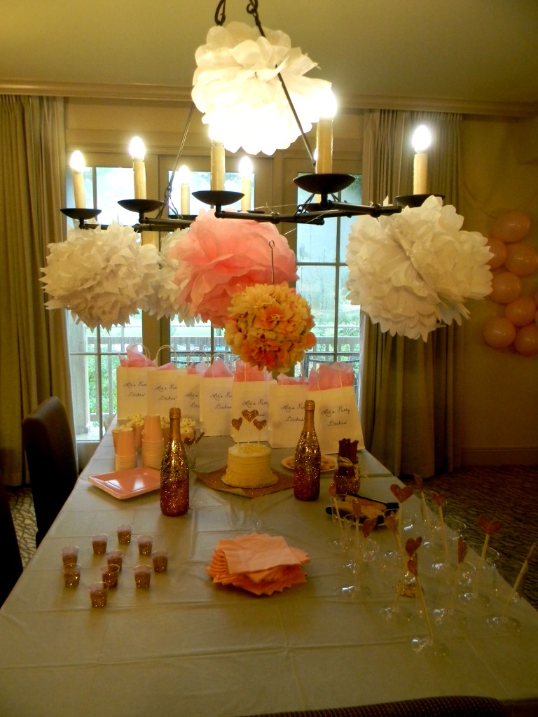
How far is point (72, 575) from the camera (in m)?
1.284
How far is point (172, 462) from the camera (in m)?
1.719
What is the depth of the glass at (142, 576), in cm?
133.6
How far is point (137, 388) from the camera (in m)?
2.966
